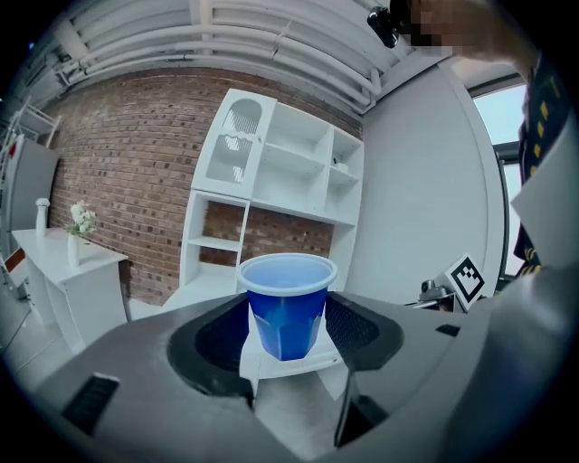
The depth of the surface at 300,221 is 44 in.
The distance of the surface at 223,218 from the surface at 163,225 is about 18 in.
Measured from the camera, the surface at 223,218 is 36 in away.
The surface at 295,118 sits 31 in from the camera.
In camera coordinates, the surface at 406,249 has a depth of 31 in.
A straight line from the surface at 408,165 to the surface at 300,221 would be 39 in long.
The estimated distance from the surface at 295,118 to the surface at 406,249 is 47 in.
